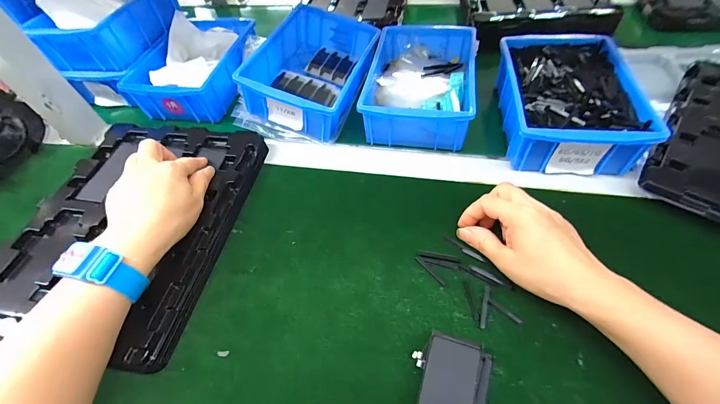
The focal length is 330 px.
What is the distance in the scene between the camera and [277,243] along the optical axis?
352 mm

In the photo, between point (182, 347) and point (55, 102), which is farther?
point (55, 102)

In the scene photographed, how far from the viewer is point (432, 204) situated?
1.183 ft

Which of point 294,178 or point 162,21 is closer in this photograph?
point 294,178

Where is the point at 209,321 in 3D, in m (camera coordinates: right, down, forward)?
(-0.141, 0.112, 0.306)

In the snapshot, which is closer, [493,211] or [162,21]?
[493,211]

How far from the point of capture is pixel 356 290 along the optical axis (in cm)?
31.1

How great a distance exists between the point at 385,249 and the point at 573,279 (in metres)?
0.161

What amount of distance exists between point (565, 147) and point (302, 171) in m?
0.299

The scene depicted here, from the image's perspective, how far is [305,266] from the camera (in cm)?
33.2

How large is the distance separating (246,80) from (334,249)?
0.235 m

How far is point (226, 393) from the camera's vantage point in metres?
0.270

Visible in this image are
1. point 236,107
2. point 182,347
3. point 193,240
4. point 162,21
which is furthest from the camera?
point 162,21

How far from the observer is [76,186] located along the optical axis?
39.4 centimetres

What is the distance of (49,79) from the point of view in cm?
41.5

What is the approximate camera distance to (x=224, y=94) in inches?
19.27

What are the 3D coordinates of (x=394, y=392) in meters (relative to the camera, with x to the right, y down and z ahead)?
(0.027, 0.149, 0.257)

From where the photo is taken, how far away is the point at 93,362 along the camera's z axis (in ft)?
0.789

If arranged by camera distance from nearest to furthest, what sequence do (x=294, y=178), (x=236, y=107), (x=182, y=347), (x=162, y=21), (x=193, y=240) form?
(x=182, y=347), (x=193, y=240), (x=294, y=178), (x=236, y=107), (x=162, y=21)

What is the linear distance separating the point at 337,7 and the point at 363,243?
541 millimetres

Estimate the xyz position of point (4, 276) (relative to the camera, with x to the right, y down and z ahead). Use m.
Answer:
(-0.358, 0.075, 0.330)

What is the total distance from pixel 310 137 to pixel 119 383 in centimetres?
32.4

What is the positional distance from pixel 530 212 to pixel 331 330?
20.0 centimetres
